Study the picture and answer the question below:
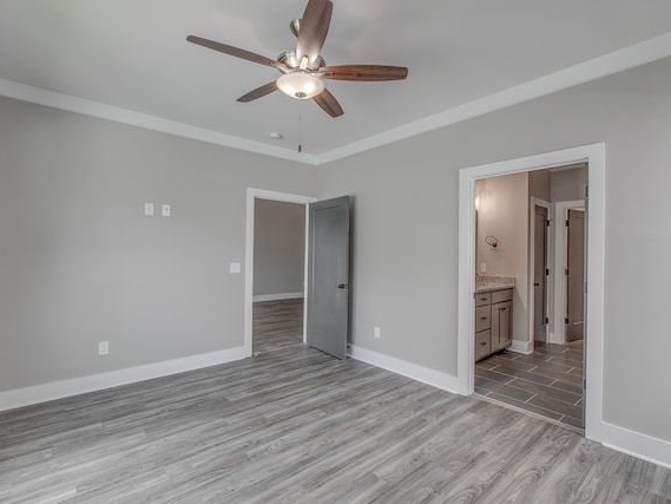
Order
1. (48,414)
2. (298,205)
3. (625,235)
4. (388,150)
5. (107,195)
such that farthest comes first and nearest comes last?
1. (298,205)
2. (388,150)
3. (107,195)
4. (48,414)
5. (625,235)

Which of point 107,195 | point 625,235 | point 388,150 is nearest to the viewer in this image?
point 625,235

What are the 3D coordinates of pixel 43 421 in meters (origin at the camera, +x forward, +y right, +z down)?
(2.69, -2.32, 1.35)

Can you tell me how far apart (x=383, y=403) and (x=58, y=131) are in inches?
154

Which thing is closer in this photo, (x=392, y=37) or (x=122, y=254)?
(x=392, y=37)

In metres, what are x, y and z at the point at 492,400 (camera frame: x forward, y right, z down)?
(3.13, 1.46, 1.38)

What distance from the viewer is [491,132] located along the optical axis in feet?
10.1

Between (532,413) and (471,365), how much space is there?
1.97 ft

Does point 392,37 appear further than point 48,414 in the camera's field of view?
No

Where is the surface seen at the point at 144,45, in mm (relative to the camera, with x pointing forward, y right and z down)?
(2356, -1332, -1439)

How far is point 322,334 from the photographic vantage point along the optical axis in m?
4.62

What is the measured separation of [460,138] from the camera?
332 cm

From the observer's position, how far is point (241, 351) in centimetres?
426

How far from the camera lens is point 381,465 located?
219 centimetres

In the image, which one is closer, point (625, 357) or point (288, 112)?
point (625, 357)

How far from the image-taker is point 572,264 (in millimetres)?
5293

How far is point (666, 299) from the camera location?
2191 mm

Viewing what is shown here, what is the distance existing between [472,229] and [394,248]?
0.95 m

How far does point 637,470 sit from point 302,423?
7.42 feet

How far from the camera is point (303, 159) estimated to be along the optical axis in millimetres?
4892

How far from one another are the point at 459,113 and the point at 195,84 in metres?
2.45

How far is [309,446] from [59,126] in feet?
11.7

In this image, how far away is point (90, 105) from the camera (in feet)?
10.7
